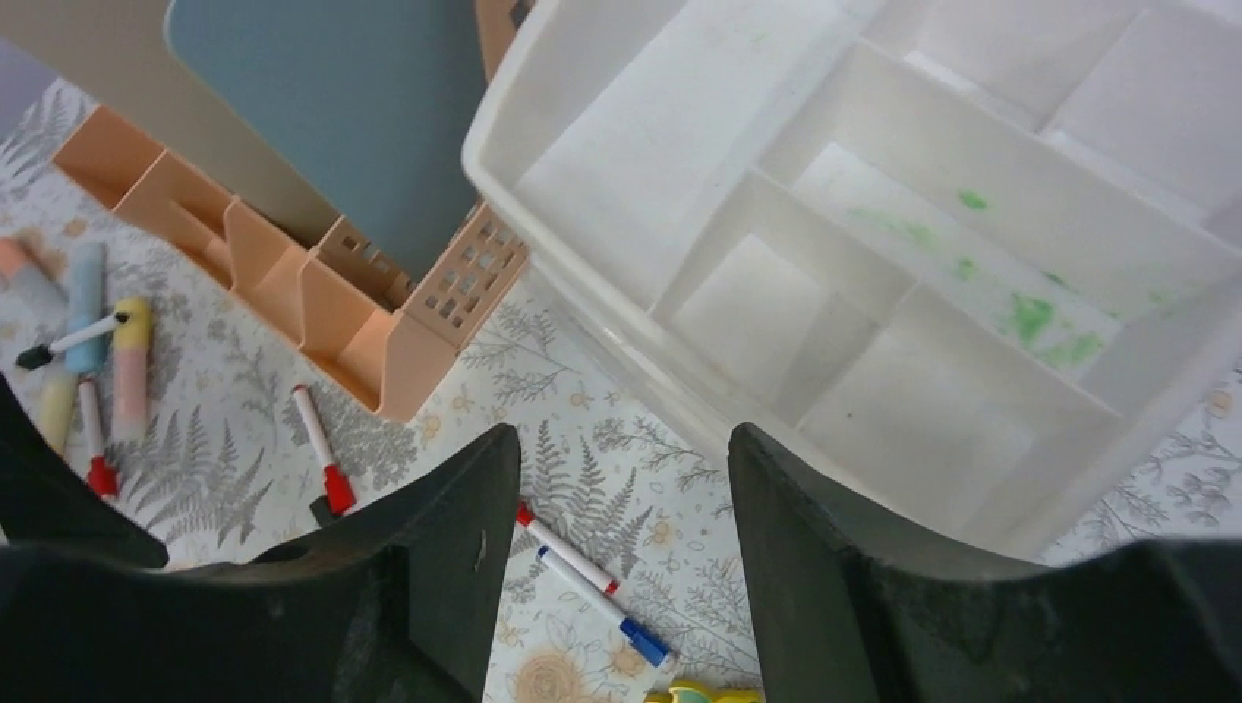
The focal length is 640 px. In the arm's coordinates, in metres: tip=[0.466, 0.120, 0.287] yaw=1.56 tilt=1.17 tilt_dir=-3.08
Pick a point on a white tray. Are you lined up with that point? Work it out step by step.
White tray: pixel (631, 161)
Spot straight below the gripper: (698, 506)
Gap right in the image ≈ -0.010 m
Gap up in the image ≈ 0.125 m
Image right, in the arm's axes = (cos(yaw), sin(yaw)) = (cos(1.56), sin(1.56)) = (0.011, 1.000)
Image up, in the arm's axes = (-sin(yaw), cos(yaw)) = (-1.000, 0.011)
Move = gap right · image right + gap up · image up = -0.010 · (0.011, 1.000) + 0.125 · (-1.000, 0.011) = (-0.125, -0.009) m
Goal = tip + move = (0.466, 0.120) + (-0.125, -0.009) = (0.341, 0.111) m
Distance to move = √((-0.125)² + (-0.009)²) = 0.125 m
Lined up (within 0.02 m)? 0.125 ≥ 0.02, so no
